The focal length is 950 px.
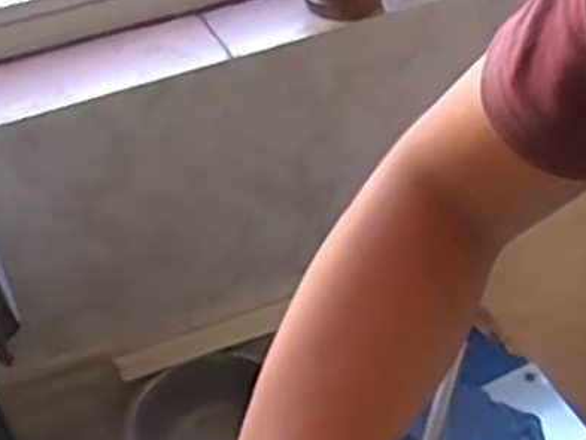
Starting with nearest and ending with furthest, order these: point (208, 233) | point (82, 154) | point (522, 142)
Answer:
point (522, 142)
point (82, 154)
point (208, 233)

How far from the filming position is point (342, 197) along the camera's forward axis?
1077mm

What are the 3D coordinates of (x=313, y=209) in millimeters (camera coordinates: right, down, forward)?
(24, -12, 1081)

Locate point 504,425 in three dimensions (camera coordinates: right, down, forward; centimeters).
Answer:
(23.4, 22.8, 104.0)

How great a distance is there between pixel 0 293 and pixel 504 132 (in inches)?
18.77

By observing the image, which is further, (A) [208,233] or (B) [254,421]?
(A) [208,233]

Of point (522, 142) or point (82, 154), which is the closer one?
point (522, 142)

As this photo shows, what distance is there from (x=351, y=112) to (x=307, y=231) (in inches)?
5.91

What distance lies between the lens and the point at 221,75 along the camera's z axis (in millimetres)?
955

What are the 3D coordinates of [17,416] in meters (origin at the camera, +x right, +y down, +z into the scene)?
(-0.296, 0.212, 1.076)

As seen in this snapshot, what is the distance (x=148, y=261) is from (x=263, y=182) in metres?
0.150

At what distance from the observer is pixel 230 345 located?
1129mm

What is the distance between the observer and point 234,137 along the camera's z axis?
1.004 m

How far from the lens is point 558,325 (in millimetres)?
1408

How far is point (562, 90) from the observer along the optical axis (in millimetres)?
375

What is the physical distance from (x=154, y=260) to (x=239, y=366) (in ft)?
0.502

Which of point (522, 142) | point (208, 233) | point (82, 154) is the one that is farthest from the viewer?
point (208, 233)

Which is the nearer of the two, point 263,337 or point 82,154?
point 82,154

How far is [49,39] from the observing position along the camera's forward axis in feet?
3.206

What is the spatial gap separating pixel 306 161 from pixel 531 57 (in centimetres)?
67.2

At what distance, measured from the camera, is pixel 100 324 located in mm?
1062

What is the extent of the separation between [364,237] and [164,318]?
2.189 feet

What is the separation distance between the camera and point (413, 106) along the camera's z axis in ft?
3.450
